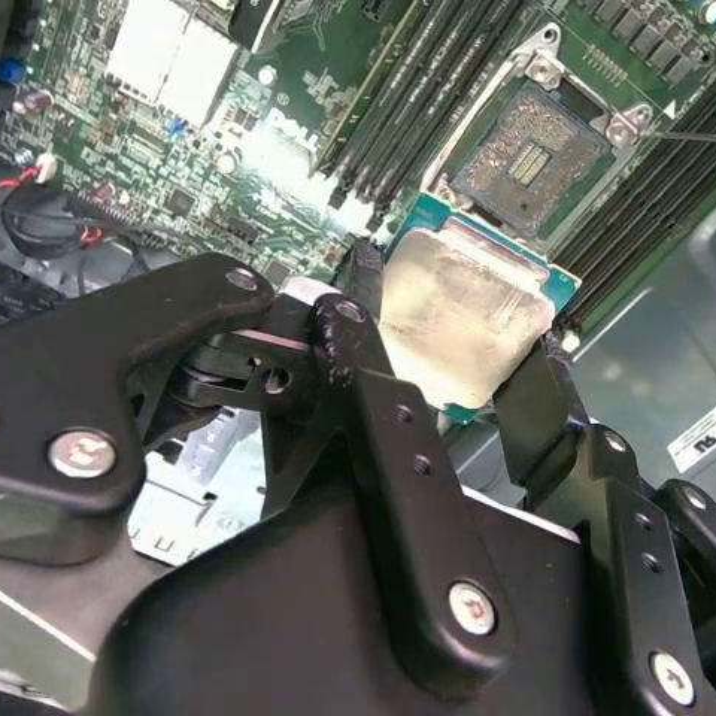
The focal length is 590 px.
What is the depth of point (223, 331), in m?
0.10
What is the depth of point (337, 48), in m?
0.26
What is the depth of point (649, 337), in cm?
29.2
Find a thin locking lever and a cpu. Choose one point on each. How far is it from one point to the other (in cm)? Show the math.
Thin locking lever: at (713, 137), depth ≈ 26.8 cm
Cpu: at (460, 313), depth ≈ 14.3 cm
Gap across the image ≈ 15.5 cm
Depth gap = 26.8 − 14.3 = 12.5 cm
Straight-line distance = √(gap across the image² + depth gap²) = √(15.5² + 12.5²) = 19.9 cm
